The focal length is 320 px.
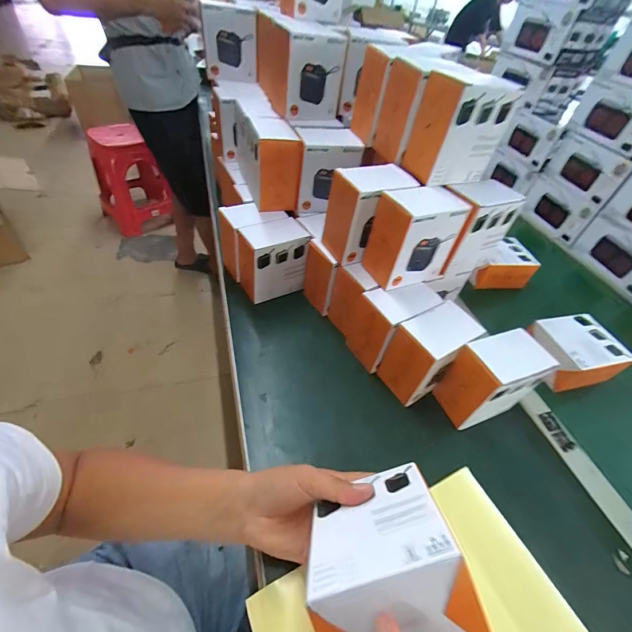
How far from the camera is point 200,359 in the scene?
49.46 inches

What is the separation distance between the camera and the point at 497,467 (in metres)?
0.469

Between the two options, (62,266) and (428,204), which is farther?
(62,266)

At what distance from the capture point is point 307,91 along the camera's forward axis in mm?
496

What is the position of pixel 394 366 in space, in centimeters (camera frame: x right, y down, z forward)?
(10.7, 6.9, 43.8)

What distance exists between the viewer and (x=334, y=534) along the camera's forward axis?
0.798 ft

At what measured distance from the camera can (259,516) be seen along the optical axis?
286mm

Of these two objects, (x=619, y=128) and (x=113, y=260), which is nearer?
(x=619, y=128)

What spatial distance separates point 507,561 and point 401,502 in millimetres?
219

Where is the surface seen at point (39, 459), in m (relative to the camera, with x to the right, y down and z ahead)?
(-0.248, 0.129, 0.290)

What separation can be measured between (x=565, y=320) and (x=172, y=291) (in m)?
1.418

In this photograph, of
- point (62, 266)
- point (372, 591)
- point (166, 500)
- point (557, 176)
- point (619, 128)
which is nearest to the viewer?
point (372, 591)

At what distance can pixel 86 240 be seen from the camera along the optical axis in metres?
1.522

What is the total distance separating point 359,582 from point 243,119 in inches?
23.06

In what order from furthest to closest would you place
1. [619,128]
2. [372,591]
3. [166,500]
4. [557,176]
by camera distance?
[557,176]
[619,128]
[166,500]
[372,591]

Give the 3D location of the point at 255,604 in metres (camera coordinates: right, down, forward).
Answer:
(-0.055, 0.262, 0.293)

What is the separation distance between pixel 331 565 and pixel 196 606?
31.8 cm

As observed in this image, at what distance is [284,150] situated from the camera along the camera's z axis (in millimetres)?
474

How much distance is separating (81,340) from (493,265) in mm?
1502

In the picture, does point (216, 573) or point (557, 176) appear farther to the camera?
point (557, 176)

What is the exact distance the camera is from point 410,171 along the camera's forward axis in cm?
46.2

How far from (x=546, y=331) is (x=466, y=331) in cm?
18.4

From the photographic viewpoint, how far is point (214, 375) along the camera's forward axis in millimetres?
1237
